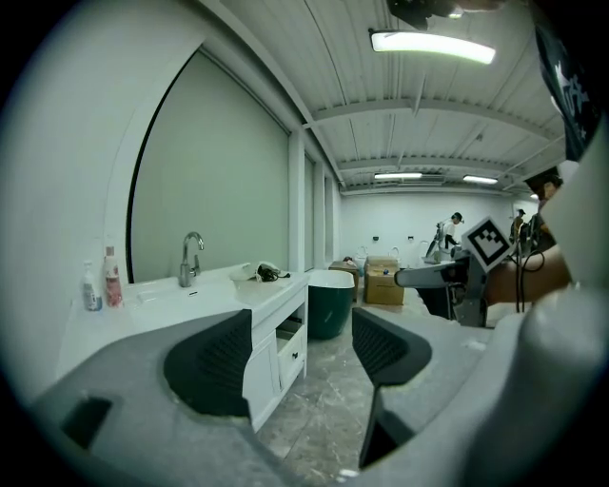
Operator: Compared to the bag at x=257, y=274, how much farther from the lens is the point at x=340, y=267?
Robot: Estimated 5.2 ft.
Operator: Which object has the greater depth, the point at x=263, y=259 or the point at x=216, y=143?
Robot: I'd go with the point at x=263, y=259.
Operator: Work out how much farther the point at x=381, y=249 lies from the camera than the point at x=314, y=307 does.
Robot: By about 10.1 ft.
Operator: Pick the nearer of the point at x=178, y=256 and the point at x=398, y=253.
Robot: Closer: the point at x=178, y=256
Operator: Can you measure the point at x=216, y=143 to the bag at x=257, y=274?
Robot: About 3.3 ft apart.
